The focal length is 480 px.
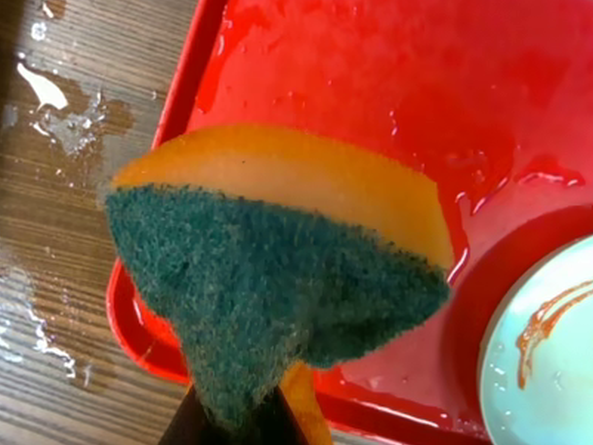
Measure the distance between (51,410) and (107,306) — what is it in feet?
0.278

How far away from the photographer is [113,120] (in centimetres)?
26.1

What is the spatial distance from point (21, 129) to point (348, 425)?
0.866ft

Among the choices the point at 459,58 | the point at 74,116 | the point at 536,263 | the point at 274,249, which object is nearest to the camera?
the point at 274,249

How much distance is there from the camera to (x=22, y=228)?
263 millimetres

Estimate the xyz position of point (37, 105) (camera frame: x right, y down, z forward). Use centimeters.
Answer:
(-14.4, -6.5, 25.3)

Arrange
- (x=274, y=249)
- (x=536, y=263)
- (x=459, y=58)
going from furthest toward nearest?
(x=536, y=263) > (x=459, y=58) > (x=274, y=249)

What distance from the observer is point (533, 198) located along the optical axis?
1.005 feet

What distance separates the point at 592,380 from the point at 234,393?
13.42 inches

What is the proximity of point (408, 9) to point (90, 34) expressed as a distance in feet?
0.572

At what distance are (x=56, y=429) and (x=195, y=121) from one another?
215 millimetres

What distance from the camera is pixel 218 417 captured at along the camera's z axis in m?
0.074

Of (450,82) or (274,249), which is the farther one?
(450,82)

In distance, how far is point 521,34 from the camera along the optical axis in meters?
0.288

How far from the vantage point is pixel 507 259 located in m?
0.312

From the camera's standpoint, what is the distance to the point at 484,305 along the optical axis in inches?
12.43

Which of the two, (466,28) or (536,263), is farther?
(536,263)

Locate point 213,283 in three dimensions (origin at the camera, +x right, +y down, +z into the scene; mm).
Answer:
(-13, 10, 74)

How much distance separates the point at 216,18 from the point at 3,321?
21.8 cm

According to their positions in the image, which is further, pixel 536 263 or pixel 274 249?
pixel 536 263

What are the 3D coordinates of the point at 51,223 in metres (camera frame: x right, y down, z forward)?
(-0.143, 0.001, 0.265)

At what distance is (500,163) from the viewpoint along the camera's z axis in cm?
30.0

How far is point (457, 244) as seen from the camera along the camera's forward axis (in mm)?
305
